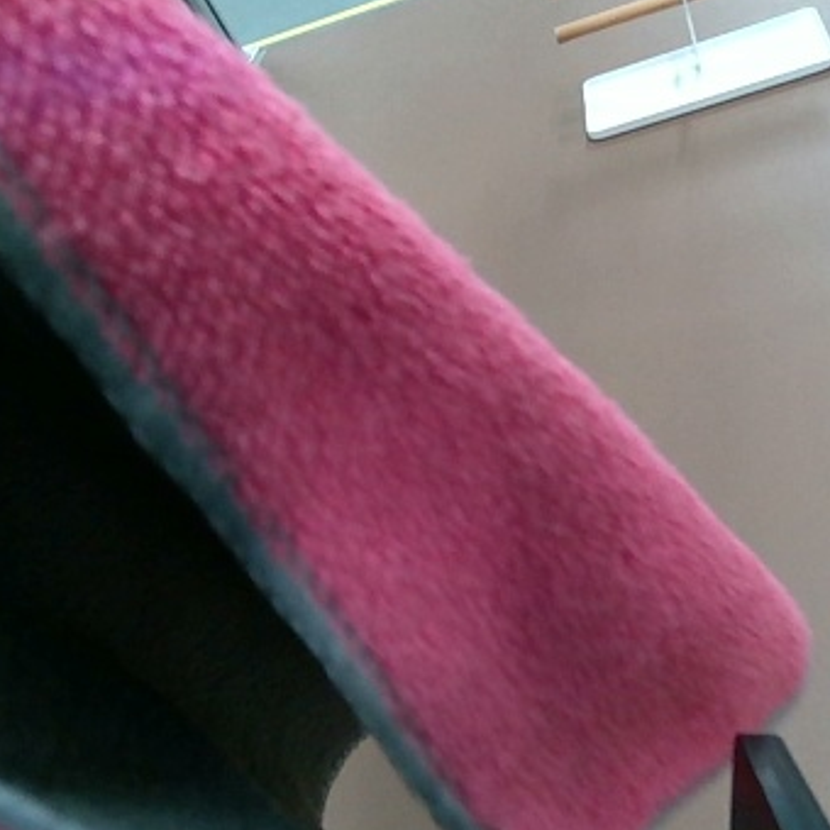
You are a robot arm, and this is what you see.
> my fingertips and the cloth seen at x=23, y=613, less than 7 inches apart? True or false?
true
